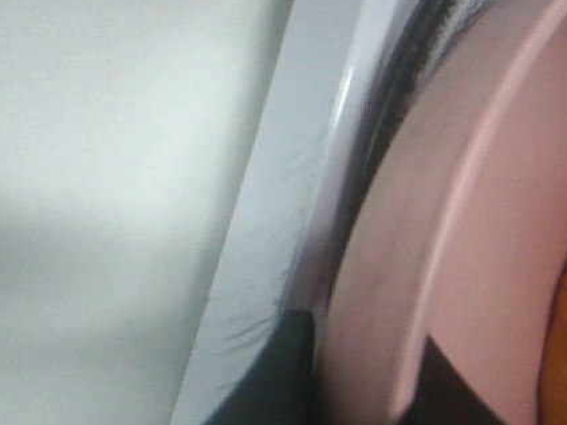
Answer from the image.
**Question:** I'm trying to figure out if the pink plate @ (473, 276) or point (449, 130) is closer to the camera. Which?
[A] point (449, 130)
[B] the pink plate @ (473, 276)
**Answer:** [A]

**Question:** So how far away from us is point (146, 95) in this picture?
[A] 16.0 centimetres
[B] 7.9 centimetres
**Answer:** [A]

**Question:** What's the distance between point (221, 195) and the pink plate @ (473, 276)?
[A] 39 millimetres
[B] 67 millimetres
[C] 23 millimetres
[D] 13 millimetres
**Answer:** [B]

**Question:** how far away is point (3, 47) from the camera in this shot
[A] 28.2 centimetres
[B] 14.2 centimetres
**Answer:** [B]

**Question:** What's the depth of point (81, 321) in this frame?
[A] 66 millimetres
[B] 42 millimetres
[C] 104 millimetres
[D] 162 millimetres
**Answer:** [D]

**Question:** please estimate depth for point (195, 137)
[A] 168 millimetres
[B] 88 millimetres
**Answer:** [A]

